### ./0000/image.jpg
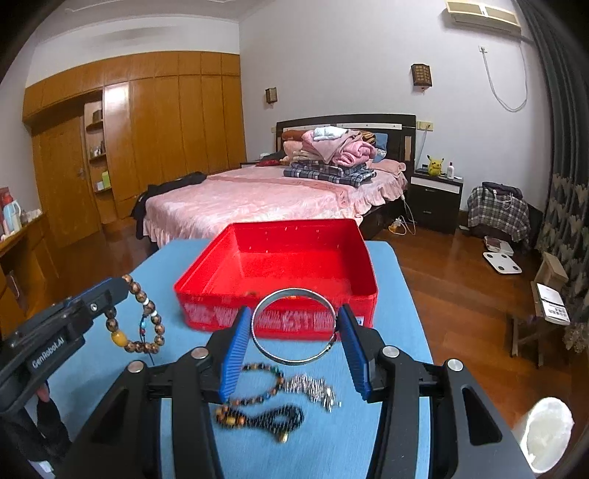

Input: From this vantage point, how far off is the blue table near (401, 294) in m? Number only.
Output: 0.32
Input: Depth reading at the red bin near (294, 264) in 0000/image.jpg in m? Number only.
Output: 0.42
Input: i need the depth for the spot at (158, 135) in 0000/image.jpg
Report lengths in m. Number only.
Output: 2.44
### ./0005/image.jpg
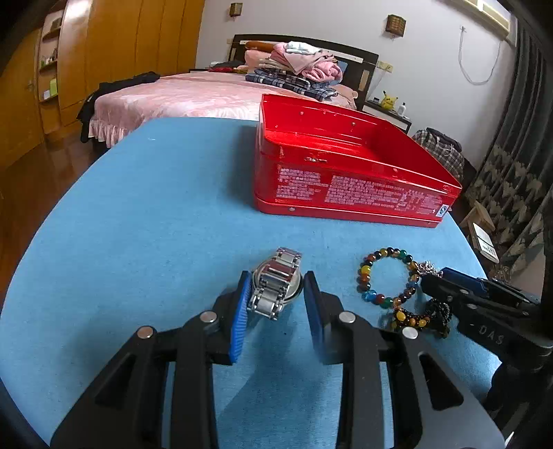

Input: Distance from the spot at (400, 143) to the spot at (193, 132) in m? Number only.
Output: 0.35
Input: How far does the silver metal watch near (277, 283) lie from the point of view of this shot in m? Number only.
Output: 0.11
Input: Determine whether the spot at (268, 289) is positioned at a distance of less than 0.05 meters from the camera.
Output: No
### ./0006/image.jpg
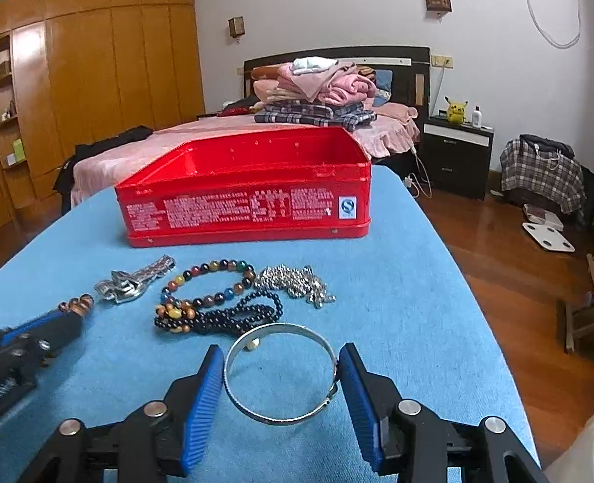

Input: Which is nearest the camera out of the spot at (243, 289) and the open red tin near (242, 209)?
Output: spot at (243, 289)
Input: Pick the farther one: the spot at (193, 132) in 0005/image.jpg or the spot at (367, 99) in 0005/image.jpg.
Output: spot at (367, 99) in 0005/image.jpg
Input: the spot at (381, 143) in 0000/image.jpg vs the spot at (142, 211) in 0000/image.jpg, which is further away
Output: spot at (381, 143) in 0000/image.jpg
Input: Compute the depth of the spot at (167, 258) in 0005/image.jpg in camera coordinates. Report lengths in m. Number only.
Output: 0.14
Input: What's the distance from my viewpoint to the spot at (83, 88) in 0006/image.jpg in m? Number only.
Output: 2.24
